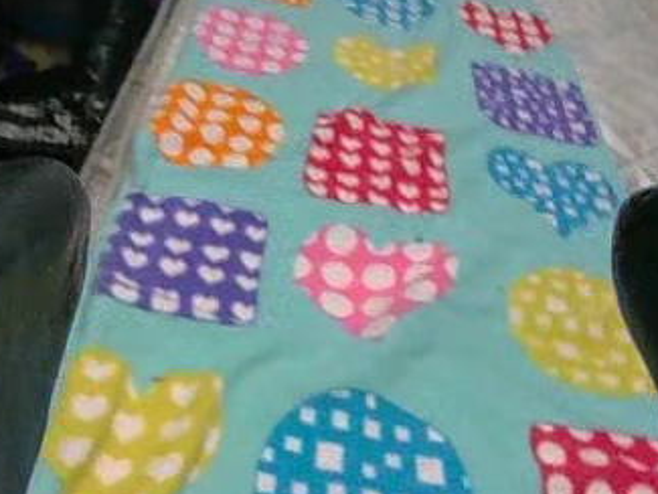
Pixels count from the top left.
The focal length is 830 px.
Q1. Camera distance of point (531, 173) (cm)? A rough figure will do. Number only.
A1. 79

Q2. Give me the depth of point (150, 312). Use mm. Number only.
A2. 555

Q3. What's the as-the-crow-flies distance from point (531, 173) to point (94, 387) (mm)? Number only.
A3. 472

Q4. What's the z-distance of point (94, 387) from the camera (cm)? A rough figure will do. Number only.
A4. 50

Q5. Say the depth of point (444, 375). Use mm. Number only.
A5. 581

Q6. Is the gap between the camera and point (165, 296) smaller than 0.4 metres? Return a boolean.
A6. False

